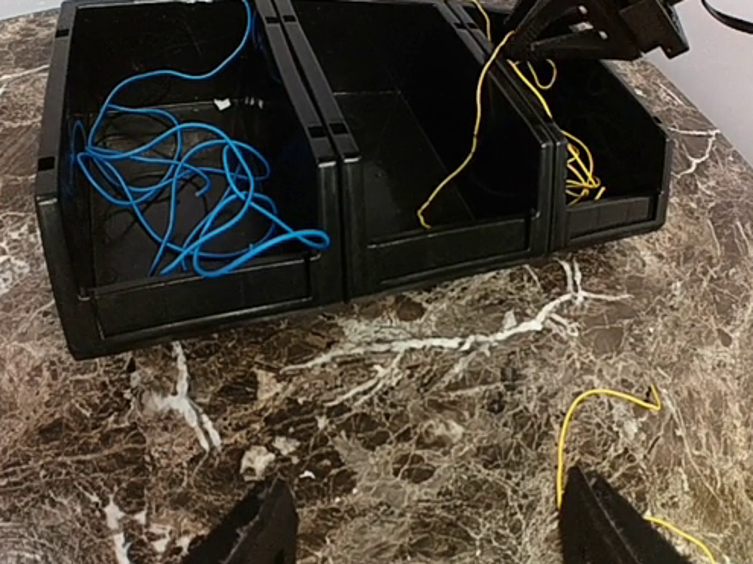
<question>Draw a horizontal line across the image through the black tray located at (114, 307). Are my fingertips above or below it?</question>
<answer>below</answer>
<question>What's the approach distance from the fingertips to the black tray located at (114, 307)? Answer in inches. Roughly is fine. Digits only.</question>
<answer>3</answer>
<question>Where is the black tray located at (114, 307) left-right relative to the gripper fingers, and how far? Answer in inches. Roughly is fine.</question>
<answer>5 left</answer>
